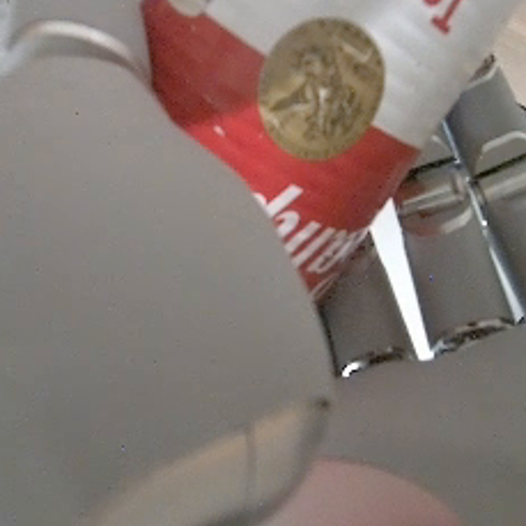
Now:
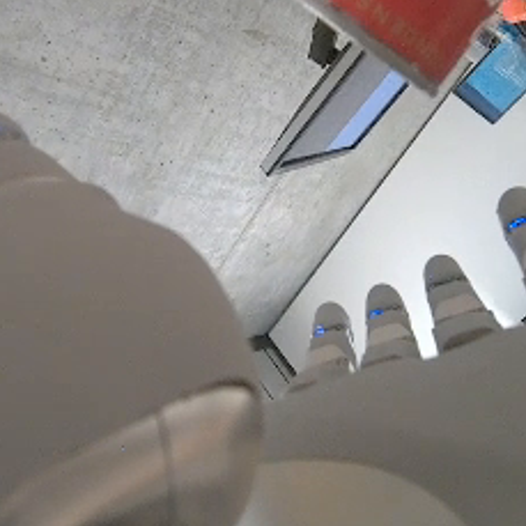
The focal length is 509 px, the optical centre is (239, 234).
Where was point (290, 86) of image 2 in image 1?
hidden
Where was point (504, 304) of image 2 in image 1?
hidden
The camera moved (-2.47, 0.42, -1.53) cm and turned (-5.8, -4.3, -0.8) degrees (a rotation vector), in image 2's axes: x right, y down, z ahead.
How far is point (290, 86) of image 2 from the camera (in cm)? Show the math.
Same point in image 1: hidden, so can't triangulate
Depth by eye ~ 158.2 cm
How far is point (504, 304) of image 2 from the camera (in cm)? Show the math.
Same point in image 1: hidden, so can't triangulate
Depth by eye ~ 202.5 cm
